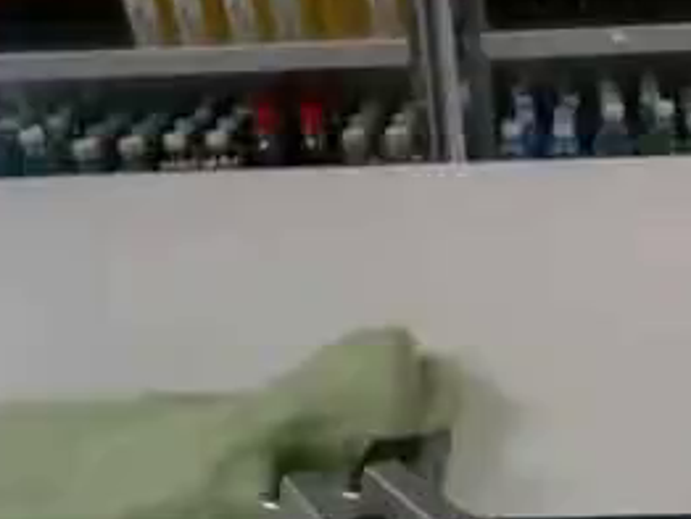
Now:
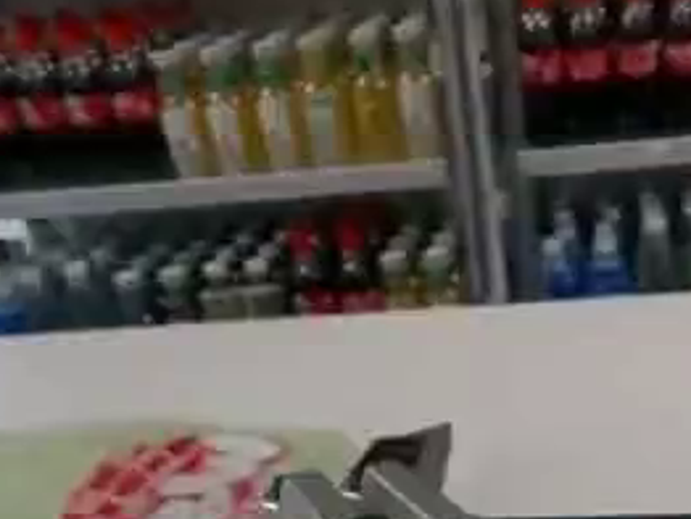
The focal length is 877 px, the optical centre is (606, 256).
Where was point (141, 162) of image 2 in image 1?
[96, 28]
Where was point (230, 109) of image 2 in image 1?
out of view
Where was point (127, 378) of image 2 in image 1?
[118, 219]
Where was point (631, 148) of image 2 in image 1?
[590, 36]
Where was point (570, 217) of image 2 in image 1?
[530, 101]
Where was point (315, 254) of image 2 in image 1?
[275, 129]
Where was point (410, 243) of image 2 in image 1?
[370, 122]
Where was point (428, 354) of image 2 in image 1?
[403, 205]
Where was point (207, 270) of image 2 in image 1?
[167, 141]
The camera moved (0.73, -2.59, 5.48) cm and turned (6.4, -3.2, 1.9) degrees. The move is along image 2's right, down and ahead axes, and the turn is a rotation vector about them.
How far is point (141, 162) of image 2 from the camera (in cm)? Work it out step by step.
Match in image 1: (96, 28)
Lens distortion: small
With the camera's turn undone = (96, 28) rotated by (-6.4, 3.2, -1.9) degrees = (164, 150)
Disparity in x = 164 − 141 = 23 px
Pixels from centre = 164 − 606 = -442 px
Depth = (focal length × move right − pixels from centre × move ahead) ÷ disparity = (877 × 0.73 − (-442) × 5.48) ÷ 23 = (640.21 − (-2422.16)) ÷ 23 = 3062.37 ÷ 23 = 133.1 cm
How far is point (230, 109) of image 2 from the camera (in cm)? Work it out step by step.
Match in image 1: out of view, so can't triangulate
Depth ≈ 131.3 cm
